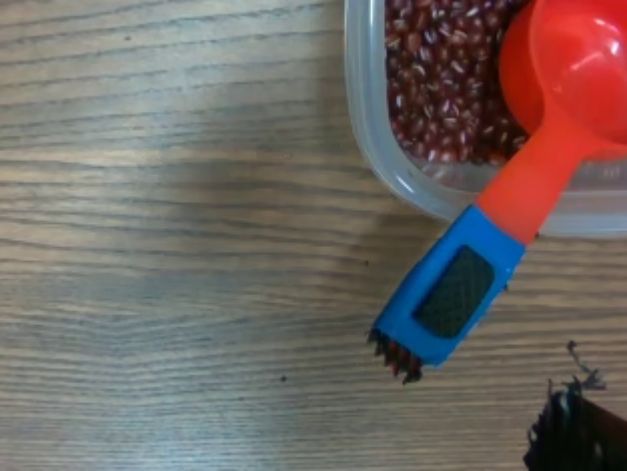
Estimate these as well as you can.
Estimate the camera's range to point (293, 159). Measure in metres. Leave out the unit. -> 0.27
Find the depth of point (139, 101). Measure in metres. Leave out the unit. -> 0.26
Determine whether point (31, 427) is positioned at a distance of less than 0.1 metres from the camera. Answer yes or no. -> no
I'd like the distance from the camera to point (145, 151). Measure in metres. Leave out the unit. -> 0.26
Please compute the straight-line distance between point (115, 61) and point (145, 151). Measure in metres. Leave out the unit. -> 0.04
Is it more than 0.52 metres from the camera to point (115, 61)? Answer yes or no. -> no
